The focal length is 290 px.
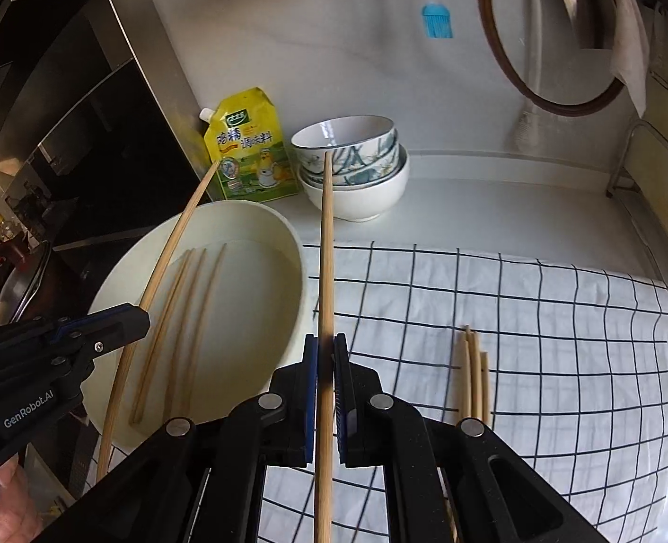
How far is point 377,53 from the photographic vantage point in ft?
0.930

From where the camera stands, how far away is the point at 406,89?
1.037ft

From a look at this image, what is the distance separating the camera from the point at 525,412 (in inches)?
7.61

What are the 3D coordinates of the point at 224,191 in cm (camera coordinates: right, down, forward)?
(-18.0, -13.3, 44.6)

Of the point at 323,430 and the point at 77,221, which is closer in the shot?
the point at 323,430

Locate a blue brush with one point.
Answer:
[437,19]

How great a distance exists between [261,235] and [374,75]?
25.0 cm

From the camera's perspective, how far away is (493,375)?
0.223m

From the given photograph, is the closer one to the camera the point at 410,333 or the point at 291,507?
the point at 291,507

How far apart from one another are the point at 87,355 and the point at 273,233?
23.9cm

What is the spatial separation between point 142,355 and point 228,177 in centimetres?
29.4

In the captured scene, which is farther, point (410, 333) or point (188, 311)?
point (188, 311)

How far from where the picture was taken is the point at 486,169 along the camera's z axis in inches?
14.64

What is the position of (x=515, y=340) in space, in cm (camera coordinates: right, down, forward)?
(17.6, 6.5, 23.6)

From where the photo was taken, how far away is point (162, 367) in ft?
0.860

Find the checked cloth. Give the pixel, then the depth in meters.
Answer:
(534, 333), 0.234 meters

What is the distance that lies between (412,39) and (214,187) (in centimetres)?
36.1

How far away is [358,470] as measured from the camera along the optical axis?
19.7 centimetres

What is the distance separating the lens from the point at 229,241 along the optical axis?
35.7 centimetres
